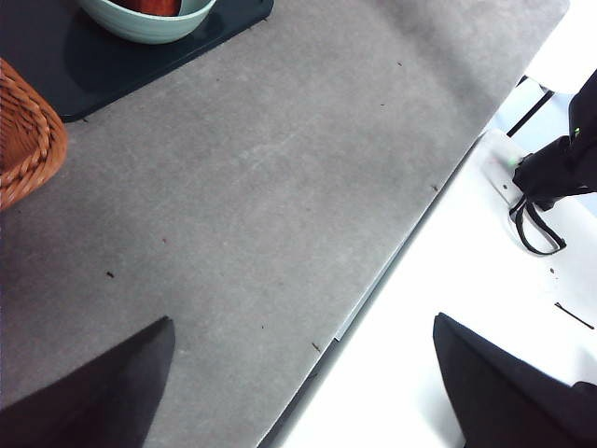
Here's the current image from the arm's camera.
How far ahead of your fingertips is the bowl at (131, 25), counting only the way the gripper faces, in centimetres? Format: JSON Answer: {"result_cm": 23.9}
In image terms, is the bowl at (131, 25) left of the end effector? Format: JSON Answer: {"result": true}
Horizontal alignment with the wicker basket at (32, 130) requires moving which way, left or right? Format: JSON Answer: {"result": "left"}
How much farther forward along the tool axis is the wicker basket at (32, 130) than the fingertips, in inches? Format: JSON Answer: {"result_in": 5.8}
